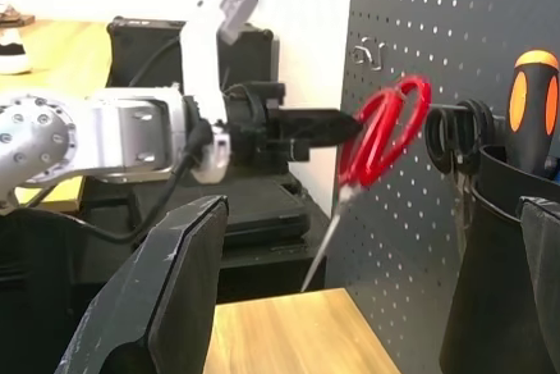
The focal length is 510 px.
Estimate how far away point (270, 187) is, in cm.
113.7
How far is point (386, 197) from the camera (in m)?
0.558
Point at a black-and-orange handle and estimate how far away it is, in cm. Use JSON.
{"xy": [535, 89], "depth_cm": 25.8}
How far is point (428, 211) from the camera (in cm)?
47.7
